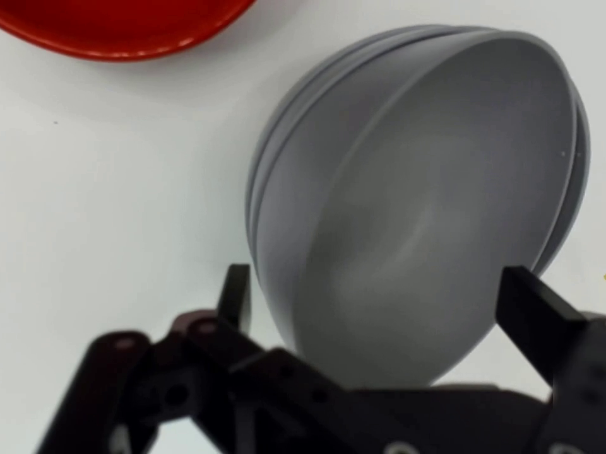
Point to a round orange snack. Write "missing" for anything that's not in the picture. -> missing
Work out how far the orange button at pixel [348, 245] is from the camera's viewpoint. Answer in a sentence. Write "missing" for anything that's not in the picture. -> missing
does the surface at [250, 421] exceed 8in in distance from the camera
(Y/N) -> N.
What's the straight distance from the surface at [457, 436] over to the grey bowl at pixel [440, 190]? Answer in a sentence. Write "missing" for anything that's not in the picture. -> distance from the surface at [457, 436] to the grey bowl at pixel [440, 190] is roughly 9.0in
Locate the stacked grey bowls and estimate the distance from the camera (inches). Write "missing" for anything that's not in the picture. -> [582, 157], 9.3in
